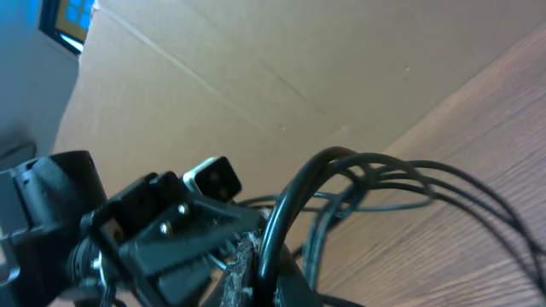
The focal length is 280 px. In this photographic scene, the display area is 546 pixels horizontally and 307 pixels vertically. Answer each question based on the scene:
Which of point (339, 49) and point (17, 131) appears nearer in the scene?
point (339, 49)

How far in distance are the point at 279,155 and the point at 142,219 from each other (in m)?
0.57

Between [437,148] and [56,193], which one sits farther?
[437,148]

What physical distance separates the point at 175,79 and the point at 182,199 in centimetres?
56.3

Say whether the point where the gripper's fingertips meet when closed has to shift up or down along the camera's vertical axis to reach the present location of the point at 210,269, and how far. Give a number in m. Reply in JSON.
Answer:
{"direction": "down", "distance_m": 0.037}

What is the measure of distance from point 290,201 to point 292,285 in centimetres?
2.8

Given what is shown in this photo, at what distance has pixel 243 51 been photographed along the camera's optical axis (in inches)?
24.82

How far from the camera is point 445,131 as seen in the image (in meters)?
0.53

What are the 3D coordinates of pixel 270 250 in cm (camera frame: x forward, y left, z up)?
(7.5, 0.0, -2.7)

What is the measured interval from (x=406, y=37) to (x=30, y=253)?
648 millimetres

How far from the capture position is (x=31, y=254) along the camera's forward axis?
210 millimetres

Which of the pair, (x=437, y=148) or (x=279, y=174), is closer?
(x=437, y=148)

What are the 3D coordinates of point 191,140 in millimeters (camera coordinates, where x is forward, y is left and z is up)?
(791, 226, 33)

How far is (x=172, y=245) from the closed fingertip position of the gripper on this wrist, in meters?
0.10

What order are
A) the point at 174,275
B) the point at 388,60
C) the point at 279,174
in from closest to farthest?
1. the point at 174,275
2. the point at 388,60
3. the point at 279,174

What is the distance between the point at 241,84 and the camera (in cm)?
67.4

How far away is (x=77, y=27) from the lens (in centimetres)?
277.0

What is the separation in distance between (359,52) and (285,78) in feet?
0.56

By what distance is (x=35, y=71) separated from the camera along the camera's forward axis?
310.4 cm

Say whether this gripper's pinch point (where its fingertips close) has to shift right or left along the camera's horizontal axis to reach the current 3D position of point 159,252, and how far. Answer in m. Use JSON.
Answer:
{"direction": "left", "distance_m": 0.067}

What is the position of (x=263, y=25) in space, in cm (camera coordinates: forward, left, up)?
(59.2, 1.6, 27.2)

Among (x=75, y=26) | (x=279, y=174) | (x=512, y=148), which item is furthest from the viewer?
(x=75, y=26)

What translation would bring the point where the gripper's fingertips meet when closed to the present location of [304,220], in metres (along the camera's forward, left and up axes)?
(0.714, -0.098, -0.165)

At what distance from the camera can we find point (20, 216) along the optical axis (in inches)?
8.54

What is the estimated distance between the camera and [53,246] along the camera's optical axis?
0.712 ft

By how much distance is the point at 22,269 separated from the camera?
0.20 metres

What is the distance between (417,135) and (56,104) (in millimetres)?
3997
